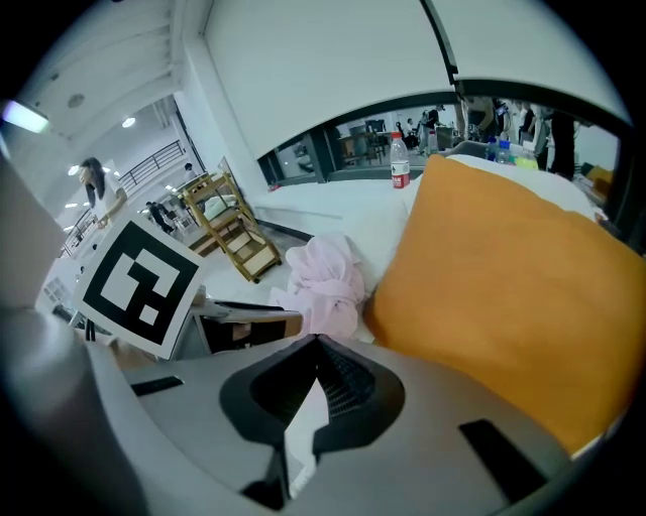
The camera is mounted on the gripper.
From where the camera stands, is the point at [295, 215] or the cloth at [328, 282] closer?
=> cloth at [328, 282]
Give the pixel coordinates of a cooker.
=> Cooker not visible
